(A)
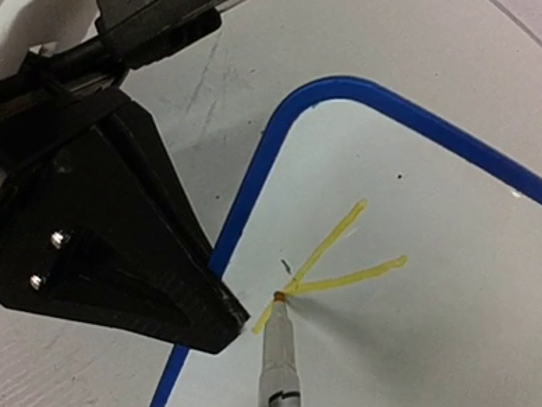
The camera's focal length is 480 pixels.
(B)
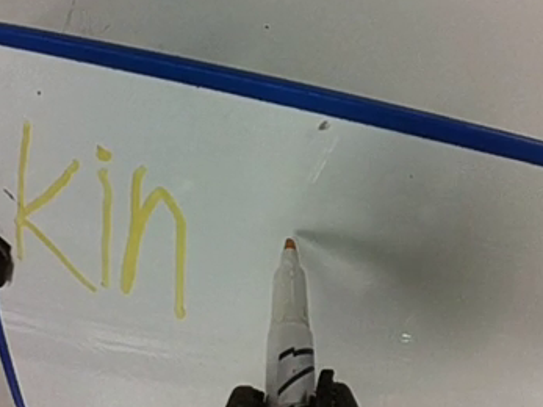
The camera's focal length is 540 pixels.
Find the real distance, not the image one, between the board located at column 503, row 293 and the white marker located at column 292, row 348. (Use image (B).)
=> approx. 76 millimeters
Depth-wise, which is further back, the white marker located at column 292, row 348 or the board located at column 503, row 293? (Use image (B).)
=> the board
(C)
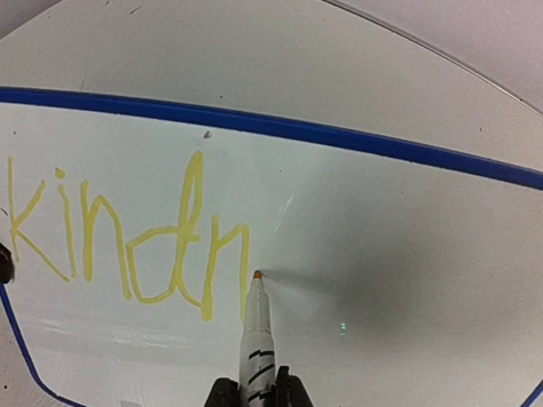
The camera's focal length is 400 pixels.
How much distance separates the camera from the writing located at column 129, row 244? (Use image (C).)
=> approx. 145 millimeters
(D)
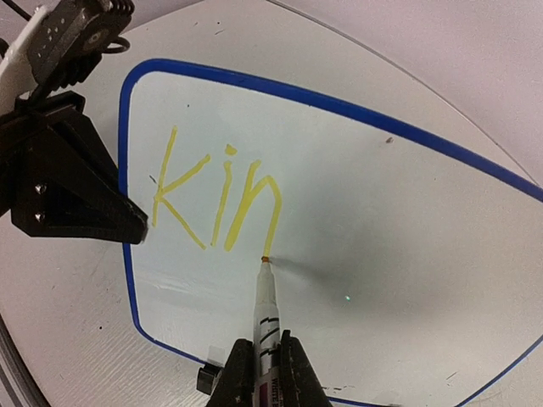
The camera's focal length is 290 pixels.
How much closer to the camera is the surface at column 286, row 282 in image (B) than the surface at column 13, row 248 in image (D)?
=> 128 millimeters
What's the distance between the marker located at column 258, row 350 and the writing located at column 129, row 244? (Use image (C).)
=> approx. 72 millimeters
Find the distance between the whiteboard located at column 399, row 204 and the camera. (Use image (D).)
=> approx. 111 millimeters
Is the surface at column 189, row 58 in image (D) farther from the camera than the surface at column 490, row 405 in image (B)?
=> yes
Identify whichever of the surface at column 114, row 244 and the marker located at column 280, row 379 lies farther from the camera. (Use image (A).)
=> the surface at column 114, row 244
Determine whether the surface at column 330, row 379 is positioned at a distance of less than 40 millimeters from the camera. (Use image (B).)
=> no
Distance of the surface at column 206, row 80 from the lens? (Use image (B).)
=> approx. 130 millimeters
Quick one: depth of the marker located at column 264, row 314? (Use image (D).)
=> approx. 103 millimeters
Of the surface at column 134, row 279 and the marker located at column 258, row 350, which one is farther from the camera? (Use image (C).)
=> the surface at column 134, row 279
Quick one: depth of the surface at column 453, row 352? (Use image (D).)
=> approx. 149 millimeters
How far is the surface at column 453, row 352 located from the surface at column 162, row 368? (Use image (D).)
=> approx. 234 millimeters
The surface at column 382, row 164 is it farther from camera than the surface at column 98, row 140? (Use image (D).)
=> no
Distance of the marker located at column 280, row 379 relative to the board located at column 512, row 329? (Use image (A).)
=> approx. 68 millimeters
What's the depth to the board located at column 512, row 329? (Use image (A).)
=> approx. 121 millimeters
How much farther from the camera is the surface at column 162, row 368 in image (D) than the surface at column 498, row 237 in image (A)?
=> 111 millimeters
